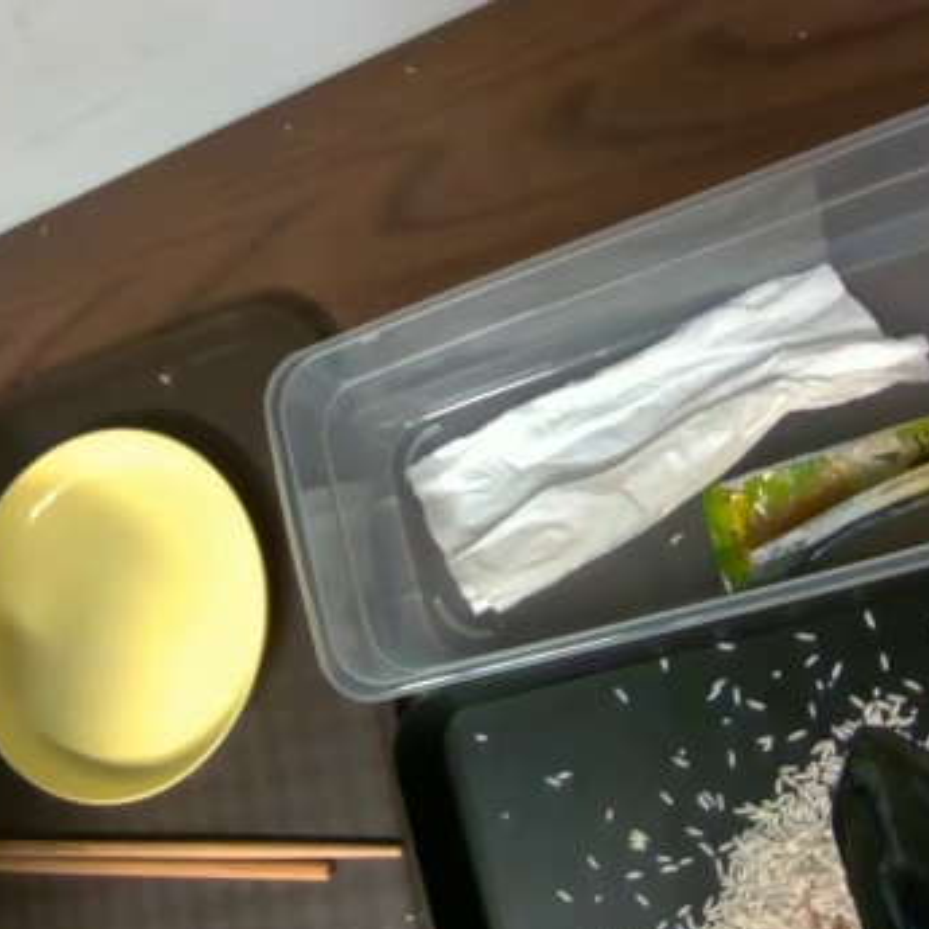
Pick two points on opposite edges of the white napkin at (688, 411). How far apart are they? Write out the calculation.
Real span: about 19.8 cm
Endpoints: (440, 546), (869, 315)
Span in the image = sqrt((869 - 440)^2 + (546 - 315)^2) = 487 px
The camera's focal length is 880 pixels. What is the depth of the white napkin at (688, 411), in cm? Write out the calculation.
Distance = focal length * real span / span in the image = 880 * 19.8 / 487 = 35.8 cm
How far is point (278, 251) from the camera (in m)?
0.463
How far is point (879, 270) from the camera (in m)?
0.354
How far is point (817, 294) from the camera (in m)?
0.350
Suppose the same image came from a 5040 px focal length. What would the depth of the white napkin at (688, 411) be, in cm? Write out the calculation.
Distance = focal length * real span / span in the image = 5040 * 19.8 / 487 = 204.9 cm
